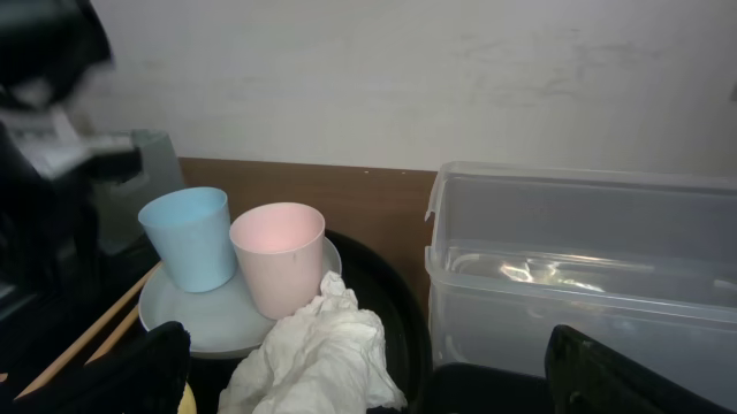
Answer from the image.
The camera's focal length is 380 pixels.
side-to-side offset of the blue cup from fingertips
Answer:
Left: 155 millimeters.
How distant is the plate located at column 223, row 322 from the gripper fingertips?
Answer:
277 millimeters.
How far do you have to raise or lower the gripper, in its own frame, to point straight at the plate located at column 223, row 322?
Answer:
Down: 161 millimeters.
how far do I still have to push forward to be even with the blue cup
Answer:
212 millimeters.
